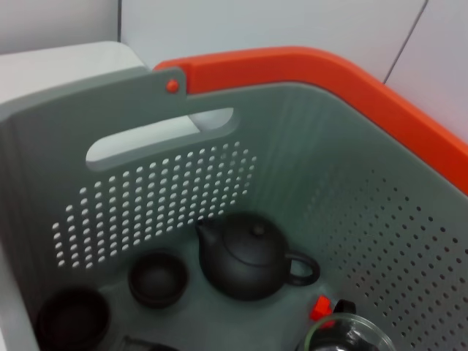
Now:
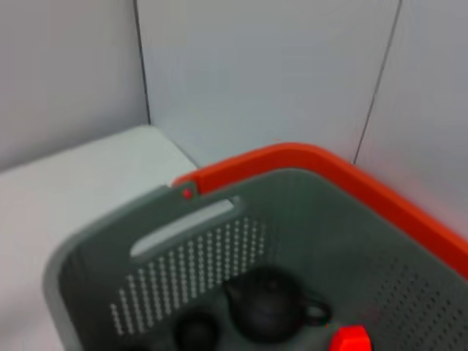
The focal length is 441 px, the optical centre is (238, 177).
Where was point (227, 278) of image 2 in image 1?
[200, 218]
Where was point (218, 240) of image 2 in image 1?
[199, 166]
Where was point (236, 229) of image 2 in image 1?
[222, 156]
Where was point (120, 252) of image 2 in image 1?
[74, 150]
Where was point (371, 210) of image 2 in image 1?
[399, 142]
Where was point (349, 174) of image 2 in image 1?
[380, 95]
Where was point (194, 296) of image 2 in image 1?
[159, 233]
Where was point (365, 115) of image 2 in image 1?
[411, 21]
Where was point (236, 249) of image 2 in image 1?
[217, 182]
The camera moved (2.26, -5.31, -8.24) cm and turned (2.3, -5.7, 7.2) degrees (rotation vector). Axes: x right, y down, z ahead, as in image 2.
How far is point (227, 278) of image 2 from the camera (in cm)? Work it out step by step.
In image 1: (200, 218)
Lens distortion: small
Without the rotation = (200, 218) rotated by (-2.3, 5.7, -7.2) degrees = (250, 237)
Parallax in y = 237 - 278 = -41 px
Pixels from centre = 237 - 177 = 60 px
Depth = (focal length * move down - pixels from centre * move ahead) / parallax = (441 * (-5.31) - 60 * (-8.24)) / (-41) = (-2341.71 - (-494.4)) / (-41) = -1847.31 / (-41) = 45.1 cm
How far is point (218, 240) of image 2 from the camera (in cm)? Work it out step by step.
In image 1: (199, 166)
Lens distortion: small
Without the rotation = (199, 166) rotated by (-2.3, 5.7, -7.2) degrees = (243, 186)
Parallax in y = 186 - 240 = -54 px
Pixels from centre = 186 - 177 = 9 px
Depth = (focal length * move down - pixels from centre * move ahead) / parallax = (441 * (-5.31) - 9 * (-8.24)) / (-54) = (-2341.71 - (-74.16)) / (-54) = -2267.55 / (-54) = 42.0 cm
